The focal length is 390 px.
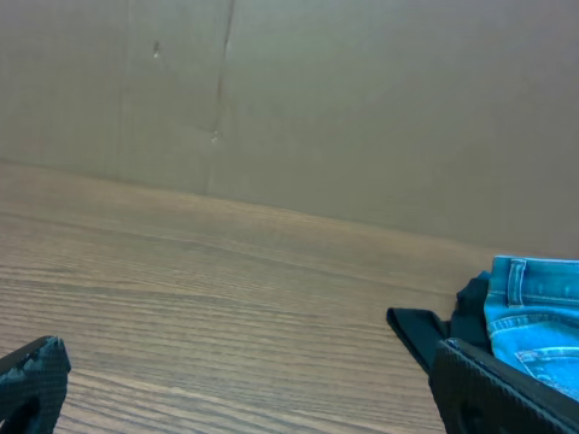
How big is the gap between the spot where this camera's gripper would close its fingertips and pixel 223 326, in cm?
28.8

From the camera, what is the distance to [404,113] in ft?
1.934

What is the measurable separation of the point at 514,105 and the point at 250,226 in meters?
0.413

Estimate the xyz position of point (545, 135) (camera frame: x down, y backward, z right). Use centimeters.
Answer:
(-11.8, -60.4, 36.9)

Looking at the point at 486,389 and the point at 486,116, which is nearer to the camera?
the point at 486,389

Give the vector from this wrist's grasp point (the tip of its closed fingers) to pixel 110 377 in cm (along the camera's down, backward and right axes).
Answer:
(9.1, -19.6, -12.9)

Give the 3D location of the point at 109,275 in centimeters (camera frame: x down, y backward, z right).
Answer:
(6.2, -39.9, -19.2)

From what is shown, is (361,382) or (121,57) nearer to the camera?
(361,382)

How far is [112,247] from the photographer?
446 mm

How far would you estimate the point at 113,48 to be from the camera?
543mm

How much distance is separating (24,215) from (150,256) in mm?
187

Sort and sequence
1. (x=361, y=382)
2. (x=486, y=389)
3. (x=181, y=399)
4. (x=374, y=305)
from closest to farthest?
(x=486, y=389)
(x=181, y=399)
(x=361, y=382)
(x=374, y=305)

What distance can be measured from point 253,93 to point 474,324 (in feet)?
1.341

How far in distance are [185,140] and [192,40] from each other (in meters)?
0.145

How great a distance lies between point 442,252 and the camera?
613 mm

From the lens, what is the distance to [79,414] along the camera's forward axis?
258mm

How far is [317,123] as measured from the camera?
0.592 m

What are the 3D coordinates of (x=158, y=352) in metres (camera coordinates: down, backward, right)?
(0.115, -0.323, -0.111)

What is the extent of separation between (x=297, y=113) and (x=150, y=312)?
1.186 feet

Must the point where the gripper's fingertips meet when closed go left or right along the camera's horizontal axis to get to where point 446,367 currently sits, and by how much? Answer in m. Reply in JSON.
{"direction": "right", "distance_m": 0.046}

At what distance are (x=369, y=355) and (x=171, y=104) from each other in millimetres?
441

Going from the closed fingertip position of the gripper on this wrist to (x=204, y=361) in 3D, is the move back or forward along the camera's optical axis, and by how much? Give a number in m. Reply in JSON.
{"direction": "forward", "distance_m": 0.231}

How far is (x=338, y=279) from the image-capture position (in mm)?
487

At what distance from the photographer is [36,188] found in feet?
1.785

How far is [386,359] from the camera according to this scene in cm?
37.7

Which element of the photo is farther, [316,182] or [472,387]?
[316,182]

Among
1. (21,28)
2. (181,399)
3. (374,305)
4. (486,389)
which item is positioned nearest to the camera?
(486,389)
